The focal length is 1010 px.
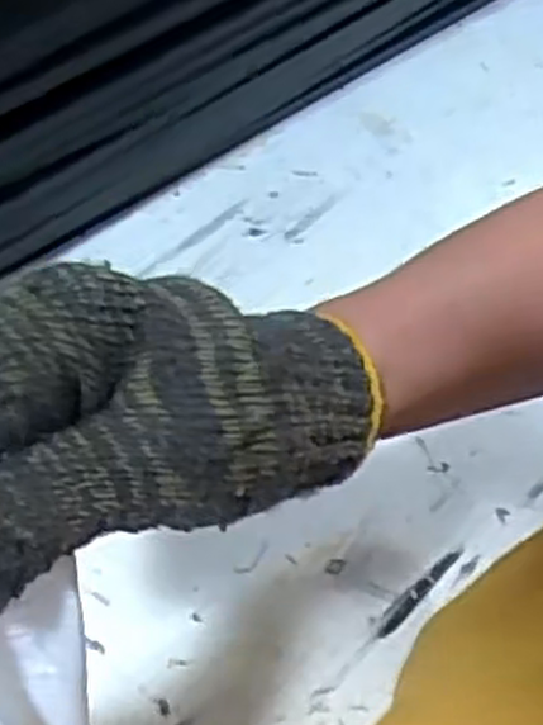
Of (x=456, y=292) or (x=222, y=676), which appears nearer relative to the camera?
(x=456, y=292)

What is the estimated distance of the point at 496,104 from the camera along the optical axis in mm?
701

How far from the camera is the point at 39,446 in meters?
0.22

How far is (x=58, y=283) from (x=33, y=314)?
1.1 centimetres

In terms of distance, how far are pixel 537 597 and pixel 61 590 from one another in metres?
0.14

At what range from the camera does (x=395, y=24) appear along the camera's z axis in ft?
2.18

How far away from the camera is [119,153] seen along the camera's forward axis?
21.19 inches

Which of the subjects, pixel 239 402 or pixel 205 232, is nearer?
pixel 239 402

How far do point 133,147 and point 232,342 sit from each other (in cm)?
33.5

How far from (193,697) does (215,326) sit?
269 millimetres

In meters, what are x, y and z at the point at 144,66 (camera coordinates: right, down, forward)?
(-0.063, -0.148, 0.498)

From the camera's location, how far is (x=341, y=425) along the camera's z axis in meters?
0.26

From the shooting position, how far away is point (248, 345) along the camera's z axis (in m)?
0.24

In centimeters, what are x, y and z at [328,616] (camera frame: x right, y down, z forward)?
(2.5, 11.8, 48.3)

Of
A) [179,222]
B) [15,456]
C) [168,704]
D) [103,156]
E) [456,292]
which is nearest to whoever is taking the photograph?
[15,456]

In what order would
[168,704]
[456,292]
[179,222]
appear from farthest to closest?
[179,222], [168,704], [456,292]

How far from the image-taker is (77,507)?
0.21 meters

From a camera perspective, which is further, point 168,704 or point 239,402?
point 168,704

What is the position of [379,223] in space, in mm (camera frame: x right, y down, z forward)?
(63, -84, 619)

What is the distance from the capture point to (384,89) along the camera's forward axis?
678 millimetres

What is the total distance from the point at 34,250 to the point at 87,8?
0.15 meters

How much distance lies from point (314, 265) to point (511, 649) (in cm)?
34.2

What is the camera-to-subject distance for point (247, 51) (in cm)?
55.9
